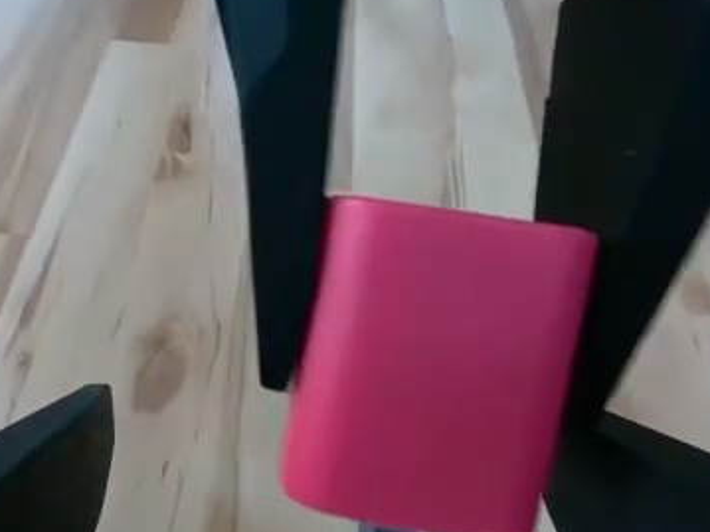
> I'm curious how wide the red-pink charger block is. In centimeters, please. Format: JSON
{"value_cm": 3.0}
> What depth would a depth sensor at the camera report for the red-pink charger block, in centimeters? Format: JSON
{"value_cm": 7.1}
